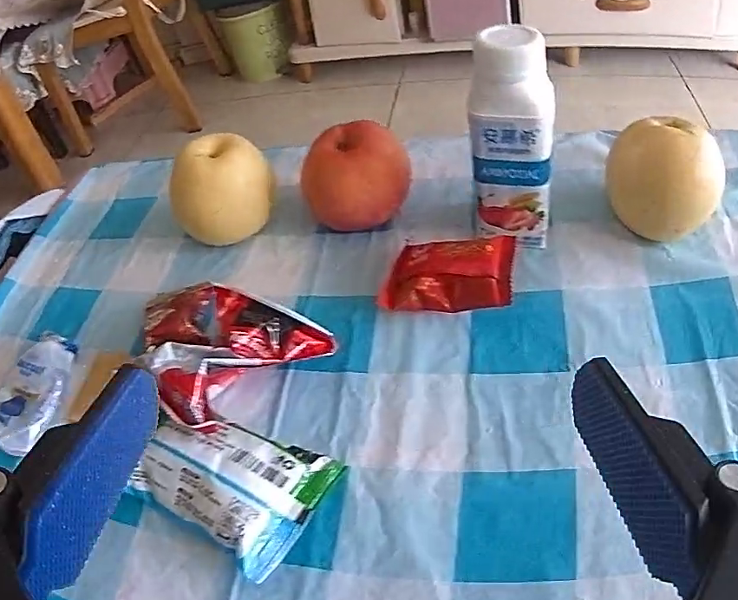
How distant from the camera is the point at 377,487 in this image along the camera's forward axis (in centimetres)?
25.5

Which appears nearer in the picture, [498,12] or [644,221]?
[644,221]

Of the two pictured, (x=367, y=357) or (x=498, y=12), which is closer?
(x=367, y=357)

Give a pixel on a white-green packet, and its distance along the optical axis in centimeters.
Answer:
(237, 485), 24.0 centimeters

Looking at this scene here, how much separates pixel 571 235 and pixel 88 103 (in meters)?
1.789

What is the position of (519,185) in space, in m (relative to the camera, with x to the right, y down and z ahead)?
(0.088, -0.065, 0.296)

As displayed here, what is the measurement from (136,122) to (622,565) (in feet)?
5.729

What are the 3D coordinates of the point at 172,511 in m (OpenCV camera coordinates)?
(-0.100, 0.112, 0.248)

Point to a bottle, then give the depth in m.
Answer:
[510,142], 0.276 m

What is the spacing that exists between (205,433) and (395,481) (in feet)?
0.328

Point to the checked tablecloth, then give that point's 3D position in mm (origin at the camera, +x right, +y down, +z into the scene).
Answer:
(540, 558), at (76, 120, 215)

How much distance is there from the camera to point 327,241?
374 millimetres

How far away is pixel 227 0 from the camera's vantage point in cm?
136.1

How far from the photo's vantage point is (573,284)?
30.7 cm

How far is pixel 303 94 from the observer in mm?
1432

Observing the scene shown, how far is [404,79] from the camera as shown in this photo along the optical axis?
53.98 inches

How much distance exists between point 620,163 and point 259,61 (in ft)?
4.687

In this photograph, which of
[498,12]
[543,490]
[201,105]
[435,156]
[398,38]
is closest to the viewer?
[543,490]

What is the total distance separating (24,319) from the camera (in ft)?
1.246

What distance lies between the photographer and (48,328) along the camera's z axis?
36.9 centimetres
